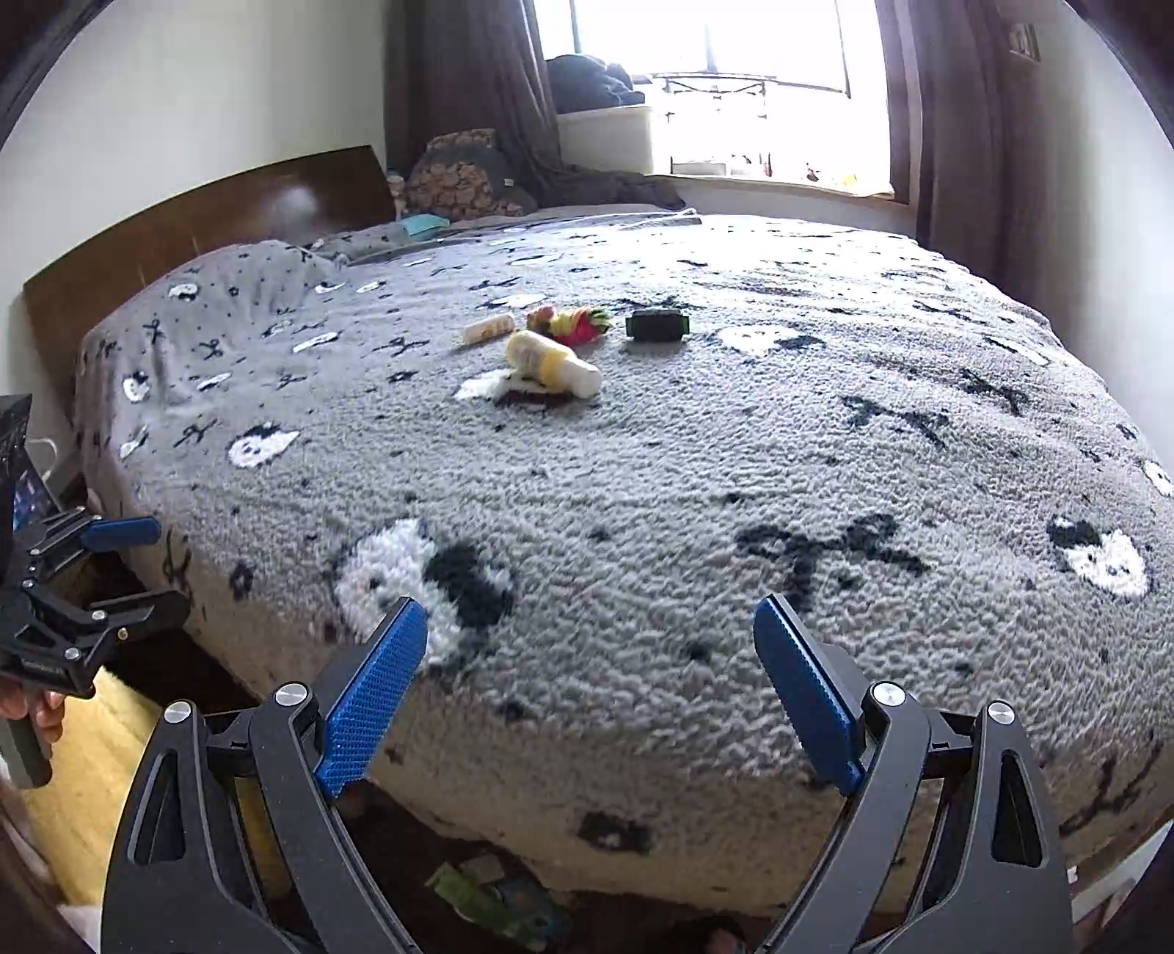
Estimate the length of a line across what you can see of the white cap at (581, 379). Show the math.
Physical size ≈ 3.4 cm
Edges: (556, 367), (600, 388)
Apparent size = √((600 − 556)² + (388 − 367)²) = 49 px
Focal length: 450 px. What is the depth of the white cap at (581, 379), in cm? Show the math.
Distance from the camera = focal length × physical size ÷ apparent size = 450 × 3.4 ÷ 49 = 31.2 cm
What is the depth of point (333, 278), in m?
0.96
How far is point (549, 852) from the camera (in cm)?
14.3
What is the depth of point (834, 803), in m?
0.10
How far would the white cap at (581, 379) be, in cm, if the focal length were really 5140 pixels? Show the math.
Distance from the camera = focal length × physical size ÷ apparent size = 5140 × 3.4 ÷ 49 = 356.7 cm
